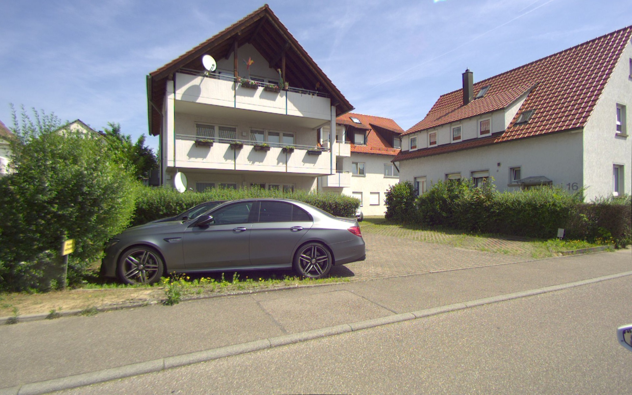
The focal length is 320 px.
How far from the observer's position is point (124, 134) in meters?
23.5

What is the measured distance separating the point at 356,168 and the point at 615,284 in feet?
86.5

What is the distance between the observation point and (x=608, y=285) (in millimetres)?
6093

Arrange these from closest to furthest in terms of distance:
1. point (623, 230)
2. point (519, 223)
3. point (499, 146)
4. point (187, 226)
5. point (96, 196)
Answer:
1. point (96, 196)
2. point (187, 226)
3. point (623, 230)
4. point (519, 223)
5. point (499, 146)

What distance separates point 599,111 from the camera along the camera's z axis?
14199mm

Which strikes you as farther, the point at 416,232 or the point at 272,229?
the point at 416,232

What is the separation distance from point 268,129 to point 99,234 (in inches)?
519

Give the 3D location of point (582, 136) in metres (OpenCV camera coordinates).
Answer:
(11.04, -2.56, 13.53)

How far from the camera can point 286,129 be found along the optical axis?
723 inches

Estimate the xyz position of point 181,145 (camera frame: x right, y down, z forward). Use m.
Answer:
(-5.77, -2.21, 13.64)

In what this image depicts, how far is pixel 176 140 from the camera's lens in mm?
13553

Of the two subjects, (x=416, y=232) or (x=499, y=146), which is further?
(x=499, y=146)

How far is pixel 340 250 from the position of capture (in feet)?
19.9

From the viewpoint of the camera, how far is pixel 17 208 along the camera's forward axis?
175 inches

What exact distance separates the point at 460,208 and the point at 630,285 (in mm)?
9223

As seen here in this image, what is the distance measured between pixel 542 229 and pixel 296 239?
10942 mm

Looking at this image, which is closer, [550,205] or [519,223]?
[550,205]

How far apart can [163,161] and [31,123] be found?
10.4 m

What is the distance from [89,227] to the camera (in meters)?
5.23

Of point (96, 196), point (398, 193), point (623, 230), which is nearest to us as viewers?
point (96, 196)

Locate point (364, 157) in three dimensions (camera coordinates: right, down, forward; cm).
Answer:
(463, -406, 3234)

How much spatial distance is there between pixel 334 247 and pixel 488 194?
35.7 feet

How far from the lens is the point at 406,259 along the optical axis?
803 centimetres
